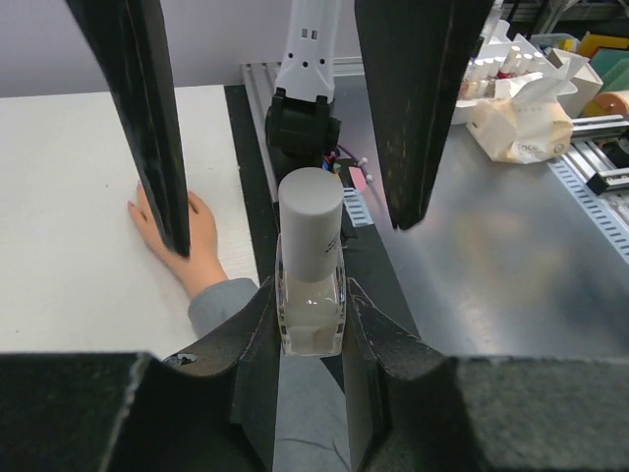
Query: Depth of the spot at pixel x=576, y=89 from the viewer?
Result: 26.6 in
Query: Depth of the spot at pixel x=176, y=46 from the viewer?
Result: 26.2 in
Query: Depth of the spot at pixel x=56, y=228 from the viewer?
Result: 18.7 in
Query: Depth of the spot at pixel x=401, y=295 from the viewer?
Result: 18.2 in
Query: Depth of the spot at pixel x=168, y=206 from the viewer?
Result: 3.5 in
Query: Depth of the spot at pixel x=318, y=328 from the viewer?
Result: 4.8 in
